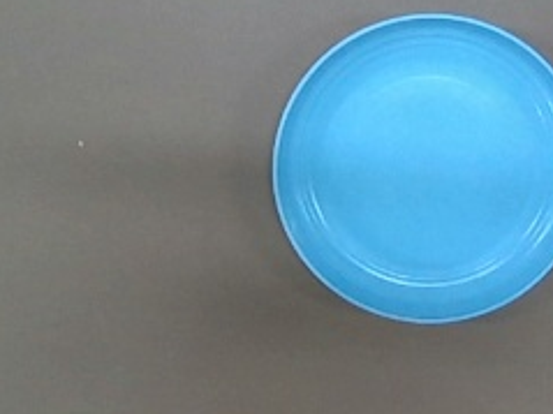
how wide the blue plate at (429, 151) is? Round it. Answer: ~20 cm.
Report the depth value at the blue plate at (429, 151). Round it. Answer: ~57 cm.
